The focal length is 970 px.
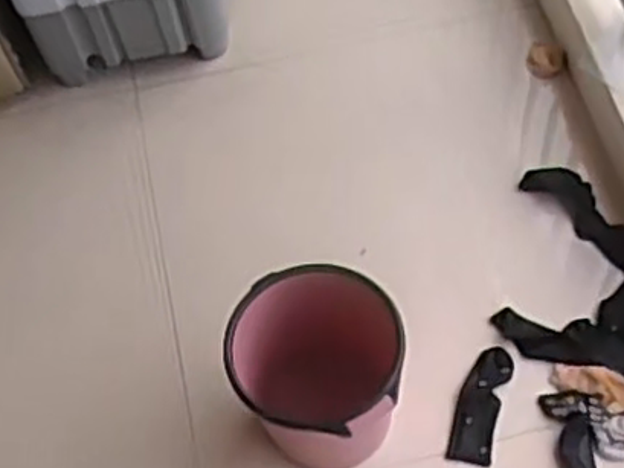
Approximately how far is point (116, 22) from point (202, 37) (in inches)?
6.15

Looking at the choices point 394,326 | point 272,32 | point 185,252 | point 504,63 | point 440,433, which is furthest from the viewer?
point 504,63

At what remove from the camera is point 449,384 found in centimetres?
139.3

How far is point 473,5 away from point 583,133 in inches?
22.61

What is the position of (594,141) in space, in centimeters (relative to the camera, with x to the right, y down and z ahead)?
(45.6, -15.1, 155.8)

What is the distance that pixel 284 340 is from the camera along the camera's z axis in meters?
1.186

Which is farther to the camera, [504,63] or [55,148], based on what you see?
[504,63]

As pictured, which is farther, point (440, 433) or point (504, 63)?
point (504, 63)

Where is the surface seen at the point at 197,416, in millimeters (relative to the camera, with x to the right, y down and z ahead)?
(-166, 267, 1421)

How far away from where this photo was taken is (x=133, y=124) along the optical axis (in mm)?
1688

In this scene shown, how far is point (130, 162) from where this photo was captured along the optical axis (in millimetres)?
1647

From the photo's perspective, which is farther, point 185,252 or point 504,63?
point 504,63

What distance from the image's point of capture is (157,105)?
67.18 inches

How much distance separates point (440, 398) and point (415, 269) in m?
0.213

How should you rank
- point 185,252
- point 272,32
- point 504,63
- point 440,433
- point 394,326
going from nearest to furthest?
point 394,326
point 440,433
point 185,252
point 272,32
point 504,63

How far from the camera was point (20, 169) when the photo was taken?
165.9 centimetres

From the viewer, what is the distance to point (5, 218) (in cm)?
162.1

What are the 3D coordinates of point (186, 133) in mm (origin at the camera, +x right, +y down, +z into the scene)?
(-209, -168, 1674)

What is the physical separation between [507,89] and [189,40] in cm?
79.0

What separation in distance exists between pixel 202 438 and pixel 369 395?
336 millimetres

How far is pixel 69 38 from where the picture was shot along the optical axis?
5.358 feet

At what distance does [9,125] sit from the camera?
1696mm

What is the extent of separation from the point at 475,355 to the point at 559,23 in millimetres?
621
